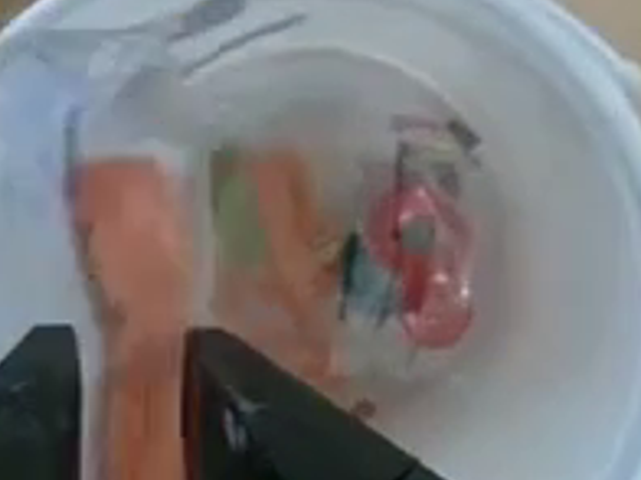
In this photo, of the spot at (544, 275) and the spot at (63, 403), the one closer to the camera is the spot at (63, 403).
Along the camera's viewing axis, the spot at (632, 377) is 210 millimeters out.
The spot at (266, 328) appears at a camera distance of 285 millimeters.
